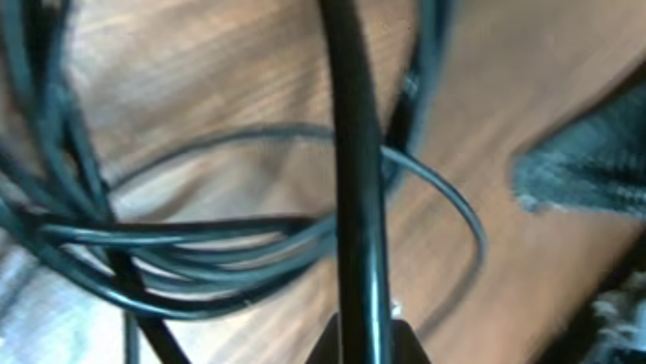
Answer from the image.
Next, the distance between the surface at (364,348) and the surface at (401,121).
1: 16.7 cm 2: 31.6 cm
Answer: 1
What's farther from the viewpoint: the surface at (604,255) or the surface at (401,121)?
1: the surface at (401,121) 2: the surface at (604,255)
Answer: 2
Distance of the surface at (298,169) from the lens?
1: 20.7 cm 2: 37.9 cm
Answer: 1
